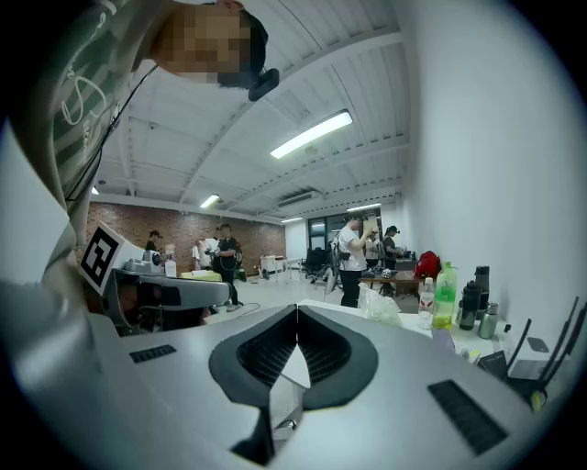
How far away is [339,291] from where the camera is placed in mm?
3265

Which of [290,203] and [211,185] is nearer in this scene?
[211,185]

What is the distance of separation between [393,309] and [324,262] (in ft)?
16.004

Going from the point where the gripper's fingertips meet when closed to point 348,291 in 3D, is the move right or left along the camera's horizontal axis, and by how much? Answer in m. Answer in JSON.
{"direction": "right", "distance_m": 0.671}

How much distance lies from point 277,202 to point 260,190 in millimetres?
1209

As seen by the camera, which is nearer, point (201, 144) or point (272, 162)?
point (201, 144)

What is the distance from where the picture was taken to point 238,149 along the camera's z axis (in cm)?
211.6

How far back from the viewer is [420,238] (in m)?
2.092

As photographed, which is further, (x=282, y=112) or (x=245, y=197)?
(x=245, y=197)

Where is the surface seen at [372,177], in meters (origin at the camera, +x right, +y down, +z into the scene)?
(1.989, -1.599, 3.206)

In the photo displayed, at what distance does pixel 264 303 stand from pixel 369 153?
3.517 meters

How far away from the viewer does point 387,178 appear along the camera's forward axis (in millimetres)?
3185

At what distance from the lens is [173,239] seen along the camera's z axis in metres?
3.356

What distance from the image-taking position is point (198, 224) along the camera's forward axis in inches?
155.77

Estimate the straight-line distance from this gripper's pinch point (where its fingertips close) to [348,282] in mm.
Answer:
1763

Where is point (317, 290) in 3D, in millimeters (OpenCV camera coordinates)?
(554, 1380, 3536)

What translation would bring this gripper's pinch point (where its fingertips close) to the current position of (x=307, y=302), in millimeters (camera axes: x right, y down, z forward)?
(85, 411, 848)

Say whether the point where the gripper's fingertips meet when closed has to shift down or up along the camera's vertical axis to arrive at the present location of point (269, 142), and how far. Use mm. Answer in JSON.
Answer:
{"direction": "up", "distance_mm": 1681}

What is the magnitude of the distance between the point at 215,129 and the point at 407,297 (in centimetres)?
455.4

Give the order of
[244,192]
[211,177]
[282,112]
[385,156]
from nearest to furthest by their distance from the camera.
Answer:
[282,112], [385,156], [211,177], [244,192]

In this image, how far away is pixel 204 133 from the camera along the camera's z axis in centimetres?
158.7

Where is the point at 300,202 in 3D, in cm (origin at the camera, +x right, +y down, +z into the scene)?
(10.4, -108.2, 407.0)

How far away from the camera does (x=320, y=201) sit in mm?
4485

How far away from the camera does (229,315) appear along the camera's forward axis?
2.141m

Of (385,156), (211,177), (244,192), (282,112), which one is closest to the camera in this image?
(282,112)

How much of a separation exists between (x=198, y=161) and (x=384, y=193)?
513.2 centimetres

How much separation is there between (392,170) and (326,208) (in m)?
2.610
